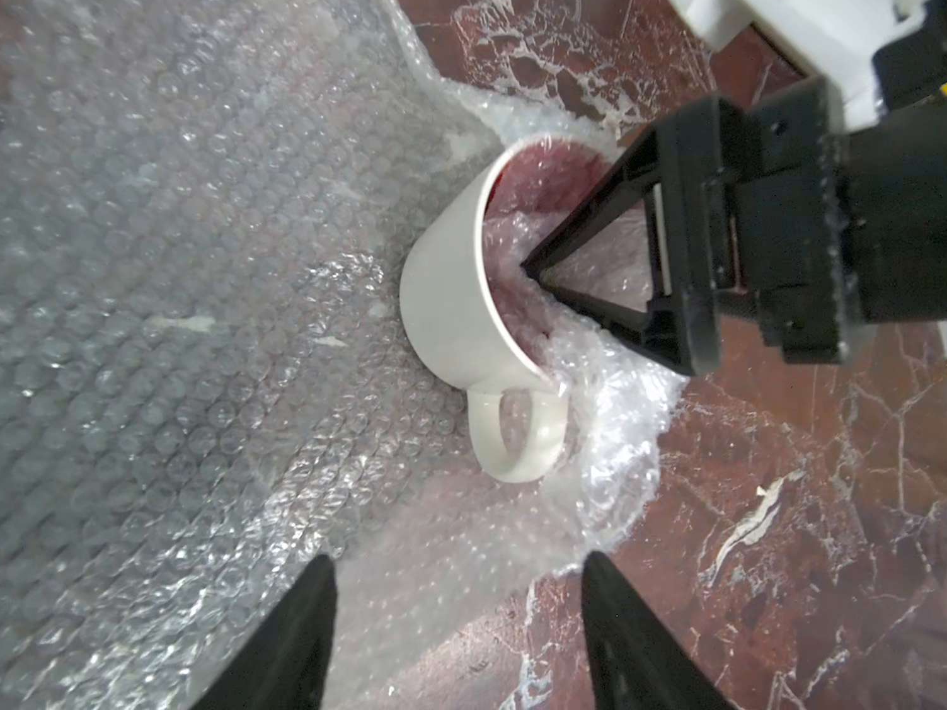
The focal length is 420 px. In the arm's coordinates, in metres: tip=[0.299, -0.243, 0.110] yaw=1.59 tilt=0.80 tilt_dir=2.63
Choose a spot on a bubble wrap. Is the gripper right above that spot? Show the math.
Bubble wrap: at (176, 417)
Going straight down, the gripper lands at: (353, 501)
Offset right in the picture ~ -0.066 m
Offset up in the picture ~ 0.033 m
Picture right, in the arm's axes = (cos(yaw), sin(yaw)) = (cos(1.59), sin(1.59)) = (-0.019, 1.000)
Picture up, in the arm's axes = (-sin(yaw), cos(yaw)) = (-1.000, -0.019)
Move = offset right * picture right + offset up * picture up = -0.066 * (-0.019, 1.000) + 0.033 * (-1.000, -0.019) = (-0.032, -0.067) m
Target = tip + move = (0.299, -0.243) + (-0.032, -0.067) = (0.267, -0.310) m
Length of the move = sqrt((-0.032)**2 + (-0.067)**2) = 0.074 m
Lined up (within 0.02 m)? 0.074 >= 0.02, so no
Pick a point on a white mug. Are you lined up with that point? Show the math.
White mug: at (461, 341)
Going straight down, the gripper lands at: (353, 501)
Offset right in the picture ~ 0.025 m
Offset up in the picture ~ 0.059 m
Picture right, in the arm's axes = (cos(yaw), sin(yaw)) = (cos(1.59), sin(1.59)) = (-0.019, 1.000)
Picture up, in the arm's axes = (-sin(yaw), cos(yaw)) = (-1.000, -0.019)
Move = offset right * picture right + offset up * picture up = 0.025 * (-0.019, 1.000) + 0.059 * (-1.000, -0.019) = (-0.059, 0.024) m
Target = tip + move = (0.299, -0.243) + (-0.059, 0.024) = (0.240, -0.219) m
Length of the move = sqrt((-0.059)**2 + 0.024**2) = 0.064 m
Lined up (within 0.02 m)? 0.064 >= 0.02, so no
